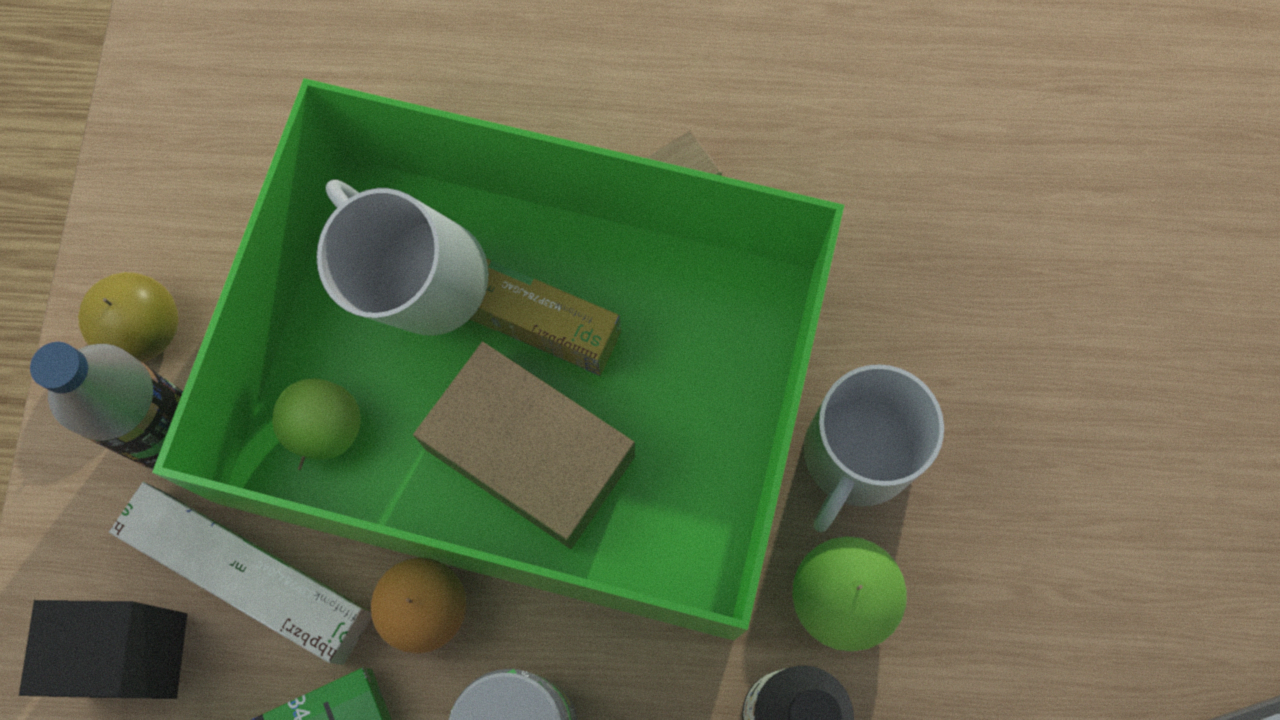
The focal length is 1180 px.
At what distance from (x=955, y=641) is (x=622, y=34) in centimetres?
55.8

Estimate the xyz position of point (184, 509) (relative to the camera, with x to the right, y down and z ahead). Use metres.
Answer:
(-0.326, 0.107, 0.843)

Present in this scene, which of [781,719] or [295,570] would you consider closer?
[781,719]

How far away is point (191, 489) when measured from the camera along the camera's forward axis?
0.819 metres

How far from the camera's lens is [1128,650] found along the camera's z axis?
853mm

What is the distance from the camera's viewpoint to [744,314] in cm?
92.4

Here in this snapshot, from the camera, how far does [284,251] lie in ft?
2.902

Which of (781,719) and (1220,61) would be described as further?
(1220,61)

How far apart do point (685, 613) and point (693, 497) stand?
0.490ft

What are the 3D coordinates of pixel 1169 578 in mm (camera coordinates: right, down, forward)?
(390, 161, 867)

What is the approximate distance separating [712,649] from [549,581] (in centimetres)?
14.9

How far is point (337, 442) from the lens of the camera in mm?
851

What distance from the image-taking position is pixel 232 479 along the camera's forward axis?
0.888 metres

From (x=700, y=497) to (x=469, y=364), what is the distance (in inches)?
7.81

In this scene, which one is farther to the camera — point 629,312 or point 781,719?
point 629,312

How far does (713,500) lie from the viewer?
2.894 feet

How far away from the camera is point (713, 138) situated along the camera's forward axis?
971 millimetres
